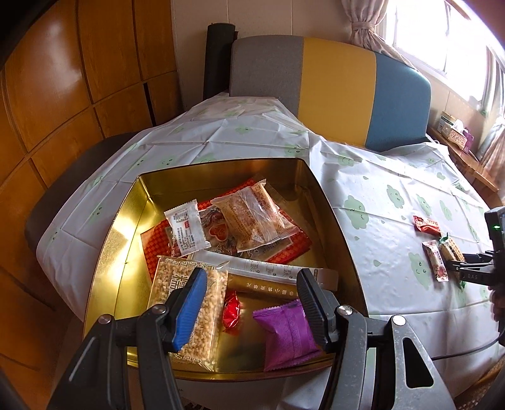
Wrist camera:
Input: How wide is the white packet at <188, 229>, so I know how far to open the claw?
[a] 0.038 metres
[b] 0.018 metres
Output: [a]
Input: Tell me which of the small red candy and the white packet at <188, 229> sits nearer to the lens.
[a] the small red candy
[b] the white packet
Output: [a]
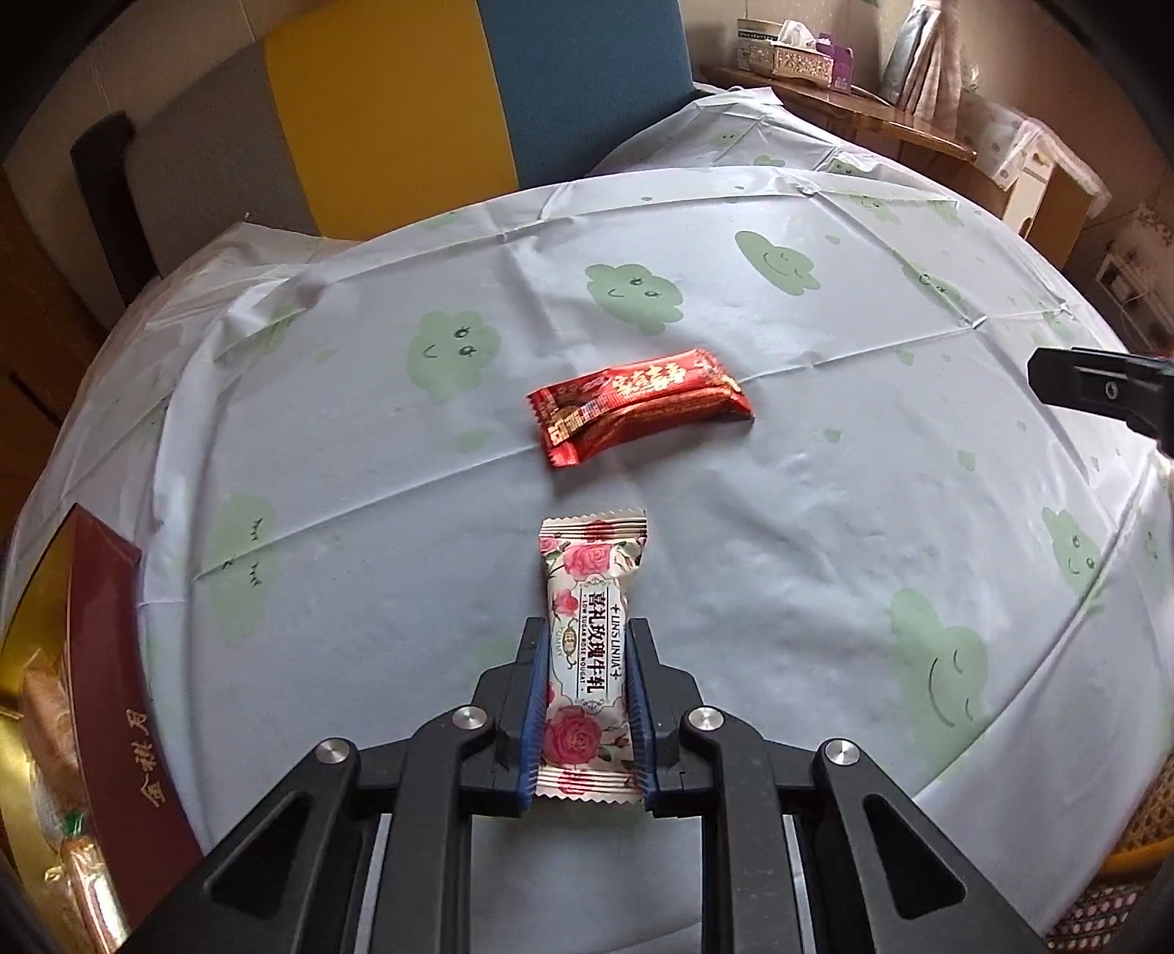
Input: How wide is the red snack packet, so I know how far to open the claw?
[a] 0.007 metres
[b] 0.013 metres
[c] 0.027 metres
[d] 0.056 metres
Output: [c]
